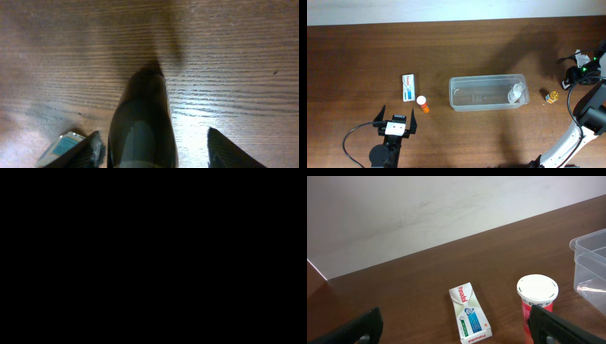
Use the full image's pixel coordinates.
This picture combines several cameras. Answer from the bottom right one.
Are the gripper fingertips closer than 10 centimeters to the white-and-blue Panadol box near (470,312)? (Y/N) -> N
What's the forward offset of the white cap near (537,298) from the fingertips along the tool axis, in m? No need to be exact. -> 0.03 meters
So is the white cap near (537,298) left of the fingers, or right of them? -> Right
